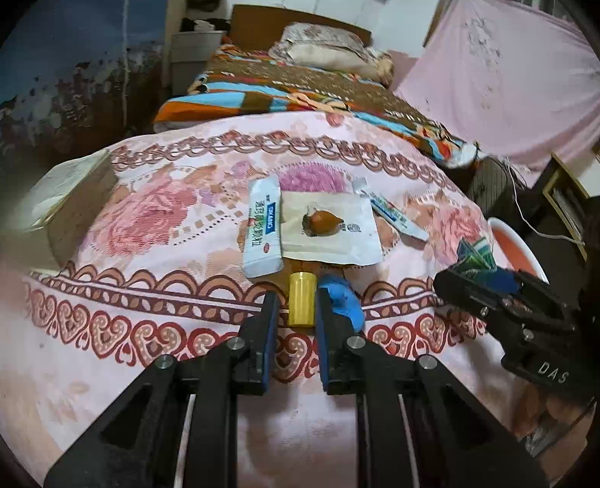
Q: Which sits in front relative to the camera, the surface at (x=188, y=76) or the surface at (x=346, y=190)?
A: The surface at (x=346, y=190) is the nearer one.
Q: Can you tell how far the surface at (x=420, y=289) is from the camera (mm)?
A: 143 millimeters, roughly.
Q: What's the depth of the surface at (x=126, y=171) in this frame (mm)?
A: The camera is 187 millimeters from the surface at (x=126, y=171).
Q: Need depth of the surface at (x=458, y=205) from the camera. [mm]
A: That's 233 millimeters.
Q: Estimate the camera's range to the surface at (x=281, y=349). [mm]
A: Roughly 105 millimeters.
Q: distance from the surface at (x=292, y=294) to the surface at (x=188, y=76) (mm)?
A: Roughly 2155 millimeters.
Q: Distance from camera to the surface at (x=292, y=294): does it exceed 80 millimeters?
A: yes
